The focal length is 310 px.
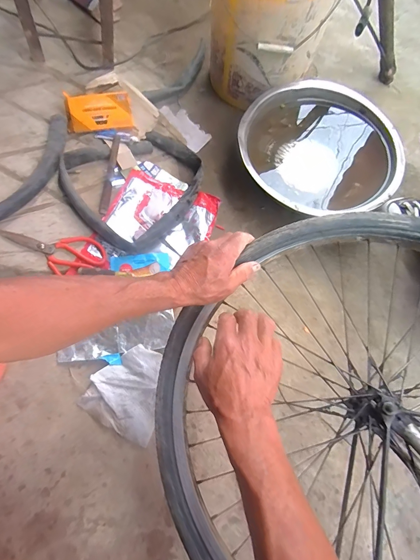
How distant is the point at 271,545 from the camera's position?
24.4 cm

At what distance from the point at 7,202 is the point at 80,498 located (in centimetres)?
55.2

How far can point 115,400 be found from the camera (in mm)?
544

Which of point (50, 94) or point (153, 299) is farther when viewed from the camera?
point (50, 94)

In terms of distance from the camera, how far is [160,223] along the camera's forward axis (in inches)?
27.04

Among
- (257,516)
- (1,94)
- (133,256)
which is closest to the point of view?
(257,516)

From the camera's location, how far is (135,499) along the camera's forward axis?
498 mm

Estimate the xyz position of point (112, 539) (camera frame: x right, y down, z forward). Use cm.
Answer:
(-15.3, 41.0, 48.5)

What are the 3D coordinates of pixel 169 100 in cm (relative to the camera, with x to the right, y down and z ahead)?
(-11.2, -49.7, 87.9)

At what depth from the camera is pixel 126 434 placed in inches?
21.06

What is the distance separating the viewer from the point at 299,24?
684 mm

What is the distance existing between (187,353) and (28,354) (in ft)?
0.647

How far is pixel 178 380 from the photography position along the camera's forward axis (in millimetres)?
429

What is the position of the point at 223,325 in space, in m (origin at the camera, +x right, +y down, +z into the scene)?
(0.017, 0.056, 0.387)

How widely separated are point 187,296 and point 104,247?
1.095ft

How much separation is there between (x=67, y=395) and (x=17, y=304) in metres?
0.321

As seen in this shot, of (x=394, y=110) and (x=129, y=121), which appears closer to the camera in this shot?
(x=129, y=121)

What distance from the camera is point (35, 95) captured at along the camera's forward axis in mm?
766

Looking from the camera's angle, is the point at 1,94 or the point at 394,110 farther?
the point at 394,110

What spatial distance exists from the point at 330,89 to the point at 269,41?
0.688 feet

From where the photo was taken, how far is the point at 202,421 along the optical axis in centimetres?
55.7

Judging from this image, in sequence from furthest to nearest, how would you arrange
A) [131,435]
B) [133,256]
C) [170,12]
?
[170,12]
[133,256]
[131,435]

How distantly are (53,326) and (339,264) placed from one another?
24.91 inches
